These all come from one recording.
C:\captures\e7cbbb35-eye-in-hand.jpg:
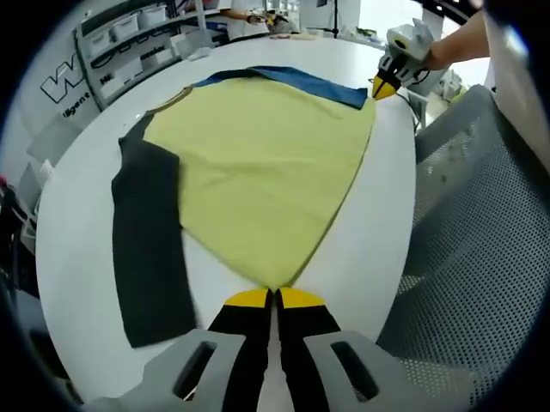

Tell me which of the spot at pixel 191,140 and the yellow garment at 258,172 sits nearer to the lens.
the yellow garment at 258,172
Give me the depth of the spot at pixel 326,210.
15.8 centimetres
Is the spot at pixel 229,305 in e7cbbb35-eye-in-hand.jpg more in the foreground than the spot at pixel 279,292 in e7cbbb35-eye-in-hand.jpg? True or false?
true
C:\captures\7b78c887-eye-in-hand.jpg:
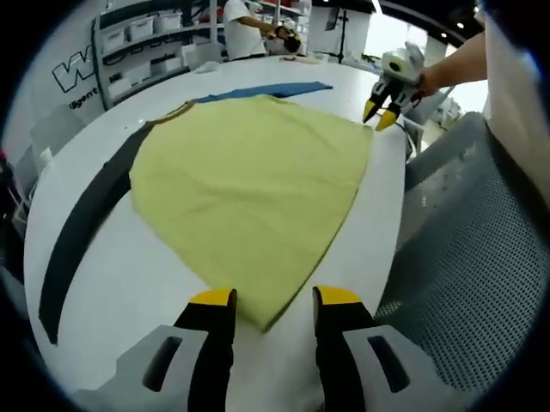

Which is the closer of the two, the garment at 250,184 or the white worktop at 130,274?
the white worktop
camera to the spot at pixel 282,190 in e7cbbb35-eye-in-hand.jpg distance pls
17.1 centimetres
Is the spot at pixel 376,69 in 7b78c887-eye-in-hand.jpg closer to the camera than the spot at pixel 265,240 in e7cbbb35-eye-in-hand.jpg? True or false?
false
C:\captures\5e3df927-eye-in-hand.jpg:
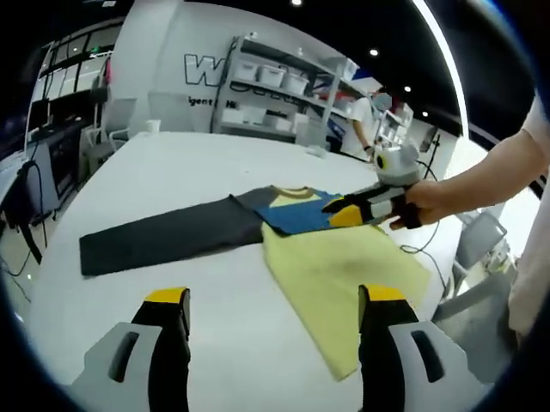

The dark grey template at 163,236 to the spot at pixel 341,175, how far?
79.4 centimetres
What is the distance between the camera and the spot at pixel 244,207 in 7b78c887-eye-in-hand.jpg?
17.5 centimetres
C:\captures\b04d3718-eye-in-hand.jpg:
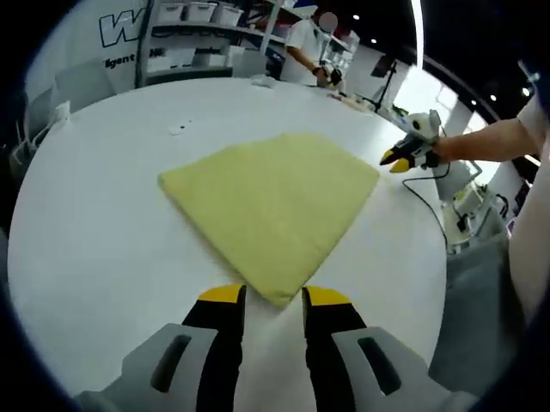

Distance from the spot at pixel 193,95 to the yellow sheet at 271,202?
52.4 centimetres
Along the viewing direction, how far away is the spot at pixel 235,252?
16.6 centimetres
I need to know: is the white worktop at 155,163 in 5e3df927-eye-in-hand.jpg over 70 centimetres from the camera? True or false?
false
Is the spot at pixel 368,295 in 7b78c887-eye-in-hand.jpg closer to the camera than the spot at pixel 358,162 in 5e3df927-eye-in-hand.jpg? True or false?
true
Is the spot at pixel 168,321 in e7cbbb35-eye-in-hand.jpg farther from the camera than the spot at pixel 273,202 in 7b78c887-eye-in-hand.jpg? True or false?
false
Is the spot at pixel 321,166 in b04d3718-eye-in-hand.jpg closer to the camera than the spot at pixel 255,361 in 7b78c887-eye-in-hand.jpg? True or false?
false
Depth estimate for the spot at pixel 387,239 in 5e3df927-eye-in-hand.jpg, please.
41.7 centimetres
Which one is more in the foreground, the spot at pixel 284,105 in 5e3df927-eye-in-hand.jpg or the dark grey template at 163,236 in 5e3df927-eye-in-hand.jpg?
the dark grey template at 163,236 in 5e3df927-eye-in-hand.jpg
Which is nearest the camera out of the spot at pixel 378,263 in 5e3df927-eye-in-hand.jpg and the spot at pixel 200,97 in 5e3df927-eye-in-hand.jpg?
the spot at pixel 378,263 in 5e3df927-eye-in-hand.jpg
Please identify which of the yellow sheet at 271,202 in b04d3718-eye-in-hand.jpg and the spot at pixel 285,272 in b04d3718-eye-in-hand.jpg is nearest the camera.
the spot at pixel 285,272 in b04d3718-eye-in-hand.jpg
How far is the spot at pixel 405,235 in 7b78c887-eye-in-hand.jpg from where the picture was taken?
16.8 centimetres
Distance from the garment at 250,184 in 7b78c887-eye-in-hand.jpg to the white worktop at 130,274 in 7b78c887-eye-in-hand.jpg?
15.8 centimetres
